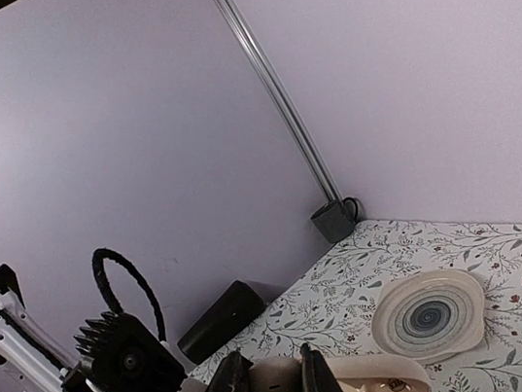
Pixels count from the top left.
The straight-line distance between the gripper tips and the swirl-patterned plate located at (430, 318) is 446mm.
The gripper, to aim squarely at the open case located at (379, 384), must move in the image down.
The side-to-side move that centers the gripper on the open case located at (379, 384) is 36mm to the right.
